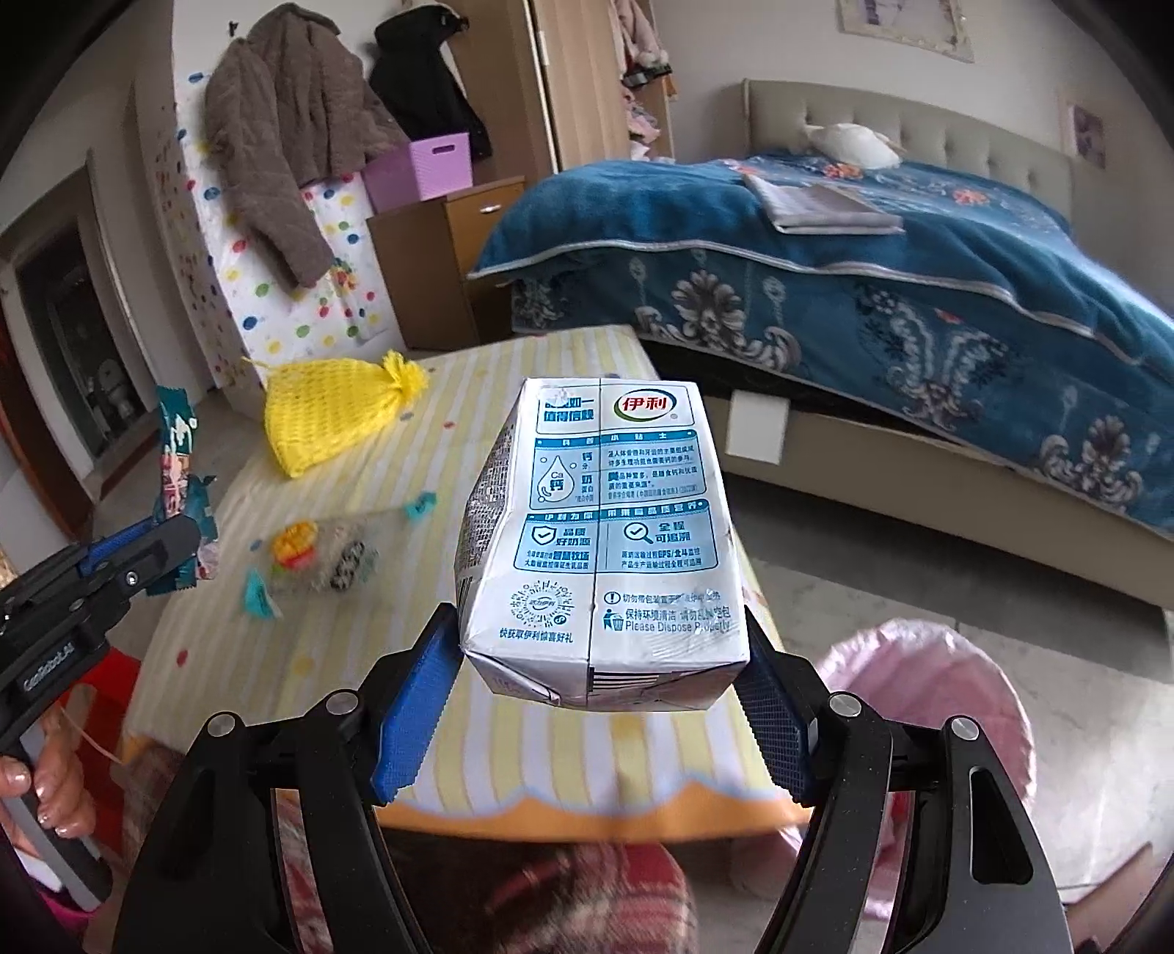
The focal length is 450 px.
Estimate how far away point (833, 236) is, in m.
0.366
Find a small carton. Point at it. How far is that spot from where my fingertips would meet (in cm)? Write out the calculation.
Where the fingertips would meet: at (596, 624), depth ≈ 12.9 cm
Small carton: at (601, 581), depth ≈ 10.1 cm
Ahead = object depth - fingertip depth = 10.1 - 12.9 = -2.8 cm
Right of the fingertips ≈ 0.1 cm
Down from the fingertips ≈ -1.8 cm
Distance = √(ahead² + right² + down²) = √((-2.8)² + 0.1² + (-1.8)²) = 3.3 cm
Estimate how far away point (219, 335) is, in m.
1.150
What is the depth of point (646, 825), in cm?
15.2
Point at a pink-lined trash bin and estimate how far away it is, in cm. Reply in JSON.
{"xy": [915, 671], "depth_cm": 33.1}
